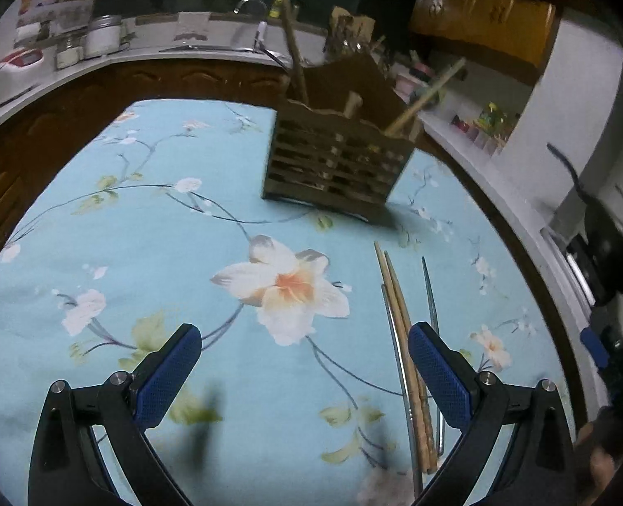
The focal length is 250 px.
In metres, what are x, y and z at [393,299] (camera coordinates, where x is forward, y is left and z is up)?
(0.235, -0.080, -0.045)

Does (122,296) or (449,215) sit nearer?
(122,296)

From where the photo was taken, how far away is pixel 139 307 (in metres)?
0.157

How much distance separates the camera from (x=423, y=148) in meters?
0.756

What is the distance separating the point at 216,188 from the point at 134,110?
345mm

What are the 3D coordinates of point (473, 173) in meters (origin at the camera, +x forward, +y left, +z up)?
(0.540, -0.423, 0.206)

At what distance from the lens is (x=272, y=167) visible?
0.256 metres

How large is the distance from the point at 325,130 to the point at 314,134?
0.43 inches

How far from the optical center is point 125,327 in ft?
0.468

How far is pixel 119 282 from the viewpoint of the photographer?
163 mm

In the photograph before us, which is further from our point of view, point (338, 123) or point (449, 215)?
point (449, 215)

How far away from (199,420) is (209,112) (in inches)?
19.64

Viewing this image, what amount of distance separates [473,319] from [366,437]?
0.191m

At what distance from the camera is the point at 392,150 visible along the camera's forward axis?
23.7 centimetres

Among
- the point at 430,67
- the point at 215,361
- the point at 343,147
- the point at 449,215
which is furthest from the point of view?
the point at 430,67

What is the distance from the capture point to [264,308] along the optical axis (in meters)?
0.193

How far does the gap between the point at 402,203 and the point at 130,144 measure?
430mm

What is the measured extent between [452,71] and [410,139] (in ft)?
0.355

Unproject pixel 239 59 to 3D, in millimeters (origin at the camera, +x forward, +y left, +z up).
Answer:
(884, 321, 887)

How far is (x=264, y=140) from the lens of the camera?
382 millimetres

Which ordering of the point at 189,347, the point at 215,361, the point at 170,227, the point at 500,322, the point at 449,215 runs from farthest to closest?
the point at 449,215 → the point at 500,322 → the point at 170,227 → the point at 215,361 → the point at 189,347

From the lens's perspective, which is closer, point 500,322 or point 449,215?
point 500,322

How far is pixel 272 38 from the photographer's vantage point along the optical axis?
1177mm
